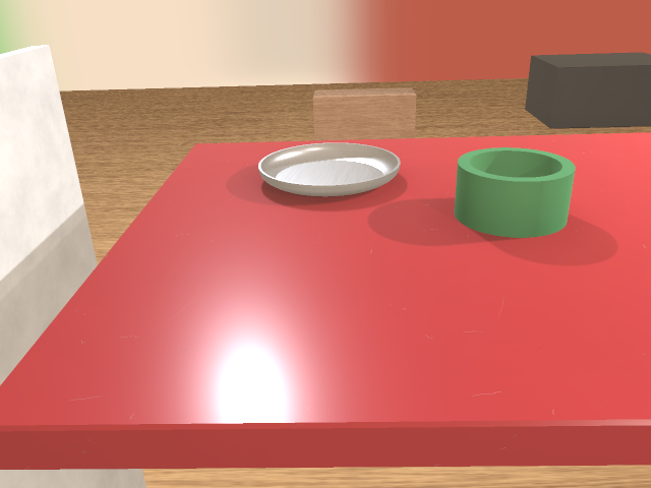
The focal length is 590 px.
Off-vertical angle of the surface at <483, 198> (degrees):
0
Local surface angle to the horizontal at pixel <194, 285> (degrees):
0
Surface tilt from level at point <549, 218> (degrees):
90
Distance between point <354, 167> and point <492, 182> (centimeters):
21.2
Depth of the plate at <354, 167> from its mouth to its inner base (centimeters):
1.6
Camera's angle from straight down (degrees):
65
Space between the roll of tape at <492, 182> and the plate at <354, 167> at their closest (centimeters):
7.3
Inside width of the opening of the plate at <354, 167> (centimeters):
14.3
